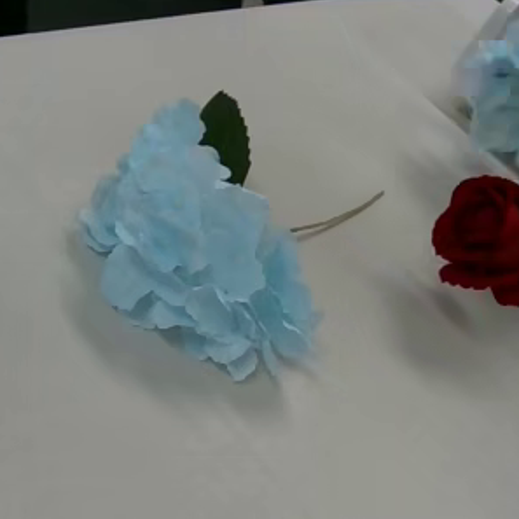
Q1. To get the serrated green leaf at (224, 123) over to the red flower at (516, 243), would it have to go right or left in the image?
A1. Right.

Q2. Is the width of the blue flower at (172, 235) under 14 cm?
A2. Yes.

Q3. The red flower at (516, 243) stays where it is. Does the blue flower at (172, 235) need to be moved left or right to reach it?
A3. Right.

